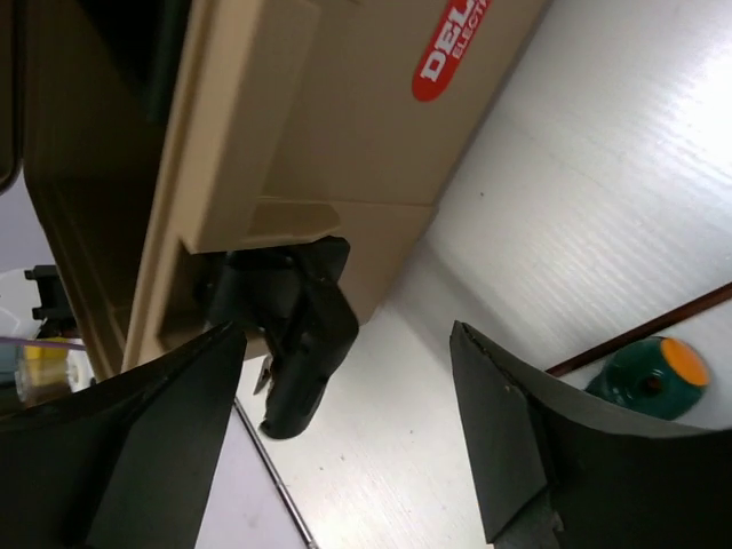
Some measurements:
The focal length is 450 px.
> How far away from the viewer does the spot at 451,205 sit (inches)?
10.8 in
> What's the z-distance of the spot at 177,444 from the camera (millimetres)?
99 mm
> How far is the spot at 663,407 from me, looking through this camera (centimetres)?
17.9 cm
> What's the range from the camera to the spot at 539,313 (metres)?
0.242 m
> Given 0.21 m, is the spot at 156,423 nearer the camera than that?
yep
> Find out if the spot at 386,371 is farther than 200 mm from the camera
yep
